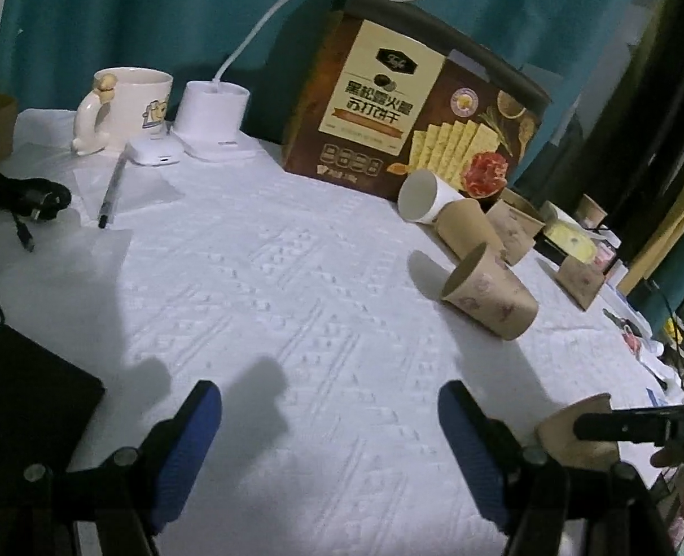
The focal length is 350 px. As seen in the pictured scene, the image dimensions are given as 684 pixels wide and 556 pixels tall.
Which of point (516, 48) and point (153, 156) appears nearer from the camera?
point (153, 156)

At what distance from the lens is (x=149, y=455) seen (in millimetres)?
68

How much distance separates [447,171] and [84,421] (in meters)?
0.482

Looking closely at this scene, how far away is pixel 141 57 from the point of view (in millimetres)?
346

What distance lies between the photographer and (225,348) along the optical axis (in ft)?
0.644

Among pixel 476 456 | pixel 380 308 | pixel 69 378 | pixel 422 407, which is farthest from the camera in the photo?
pixel 380 308

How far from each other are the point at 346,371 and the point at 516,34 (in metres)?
0.594

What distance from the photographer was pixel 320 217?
1.180 feet

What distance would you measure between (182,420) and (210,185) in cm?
28.6

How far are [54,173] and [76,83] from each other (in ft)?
0.788

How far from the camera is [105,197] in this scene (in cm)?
23.7

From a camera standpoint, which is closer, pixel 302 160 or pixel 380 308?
pixel 380 308

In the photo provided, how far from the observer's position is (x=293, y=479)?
153 millimetres

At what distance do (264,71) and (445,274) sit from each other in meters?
0.372

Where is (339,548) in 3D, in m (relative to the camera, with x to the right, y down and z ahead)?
(0.000, 0.132, 0.132)

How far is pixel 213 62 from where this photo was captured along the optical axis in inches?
15.13

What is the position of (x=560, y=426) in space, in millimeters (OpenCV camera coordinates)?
(176, 115, 218)

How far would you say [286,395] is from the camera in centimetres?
19.0

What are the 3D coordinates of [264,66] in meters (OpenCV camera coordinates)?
(-0.107, -0.303, 0.421)

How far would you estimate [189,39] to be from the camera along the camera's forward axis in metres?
0.349

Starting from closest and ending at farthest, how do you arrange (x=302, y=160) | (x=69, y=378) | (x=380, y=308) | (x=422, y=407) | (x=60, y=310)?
(x=69, y=378), (x=60, y=310), (x=422, y=407), (x=380, y=308), (x=302, y=160)

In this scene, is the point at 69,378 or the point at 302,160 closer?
the point at 69,378

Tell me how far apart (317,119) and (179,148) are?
161 mm
